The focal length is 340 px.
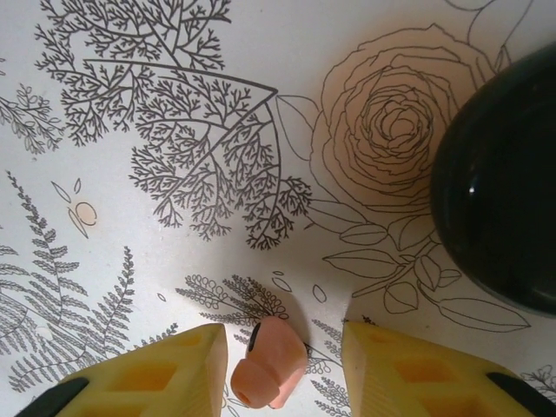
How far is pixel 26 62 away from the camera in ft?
0.289

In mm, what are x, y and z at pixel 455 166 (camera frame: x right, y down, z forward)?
(30, -7, 58)

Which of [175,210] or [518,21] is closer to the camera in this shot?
[518,21]

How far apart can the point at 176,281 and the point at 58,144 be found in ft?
0.167

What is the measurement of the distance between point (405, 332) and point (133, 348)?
89 mm

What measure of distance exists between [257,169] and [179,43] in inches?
1.33

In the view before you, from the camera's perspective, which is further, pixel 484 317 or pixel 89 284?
pixel 89 284

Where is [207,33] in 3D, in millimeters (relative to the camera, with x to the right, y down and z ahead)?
(-16, -39, 75)

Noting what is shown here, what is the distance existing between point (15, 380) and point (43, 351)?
28 mm

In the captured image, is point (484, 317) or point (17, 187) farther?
point (17, 187)

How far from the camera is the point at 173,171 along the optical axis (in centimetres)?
8.8

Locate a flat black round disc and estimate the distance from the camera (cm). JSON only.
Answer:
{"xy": [504, 174], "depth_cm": 5.3}

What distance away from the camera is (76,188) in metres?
0.098

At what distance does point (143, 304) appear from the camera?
0.351 feet

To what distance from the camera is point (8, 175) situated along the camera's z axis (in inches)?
4.05

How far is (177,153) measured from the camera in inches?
3.40

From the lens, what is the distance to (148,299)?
106mm

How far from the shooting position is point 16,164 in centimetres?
10.1
